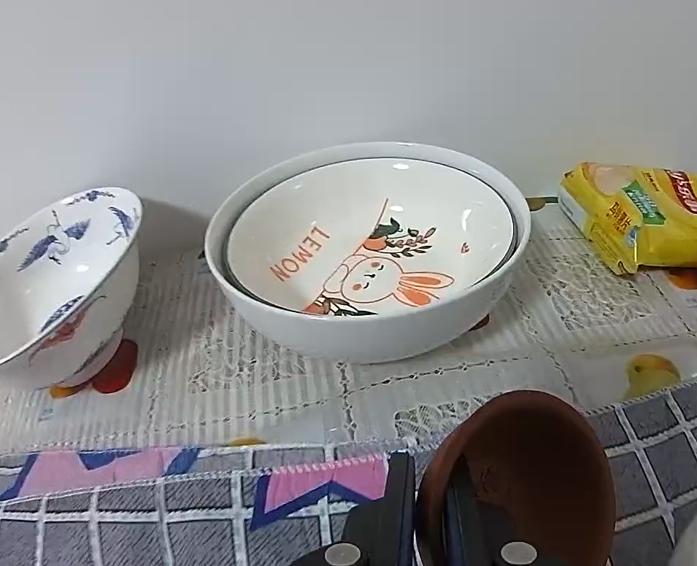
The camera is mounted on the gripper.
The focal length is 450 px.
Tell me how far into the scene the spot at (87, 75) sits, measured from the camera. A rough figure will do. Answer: 28 centimeters
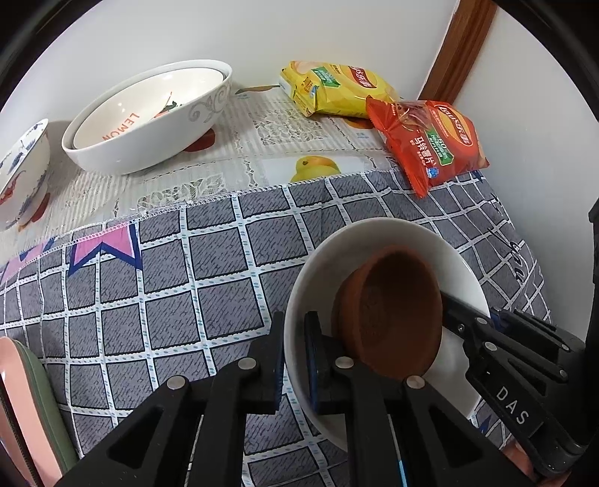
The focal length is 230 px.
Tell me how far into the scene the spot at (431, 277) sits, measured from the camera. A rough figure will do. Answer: 12 centimeters
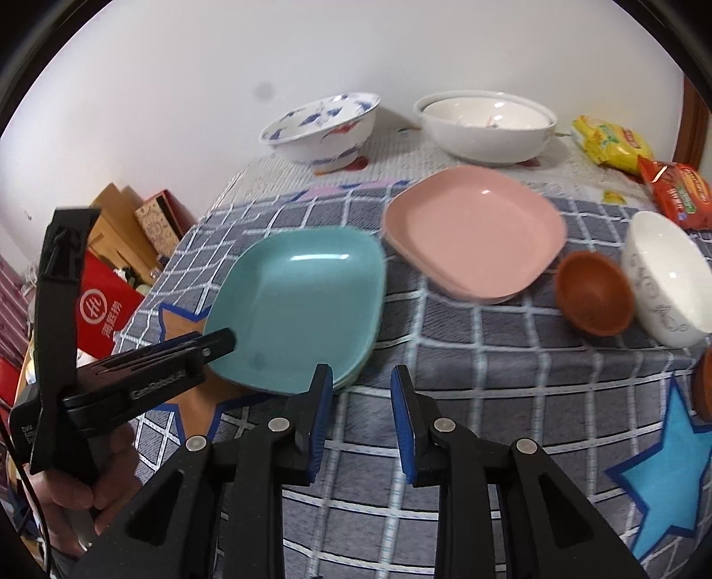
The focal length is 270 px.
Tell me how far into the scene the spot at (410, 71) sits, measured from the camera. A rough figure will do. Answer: 32 centimeters
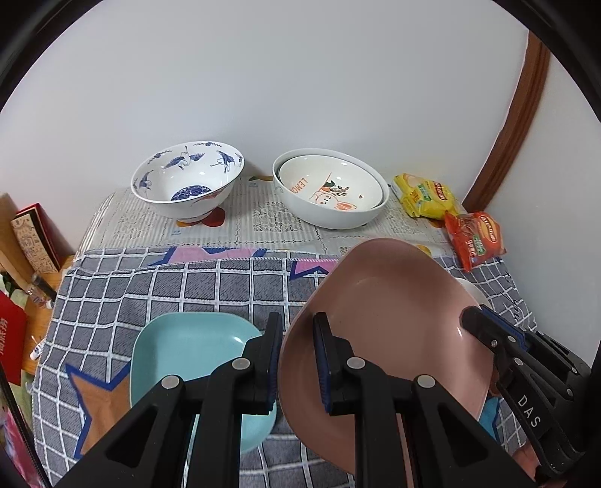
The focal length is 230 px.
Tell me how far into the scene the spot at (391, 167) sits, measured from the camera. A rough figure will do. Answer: 48 centimeters
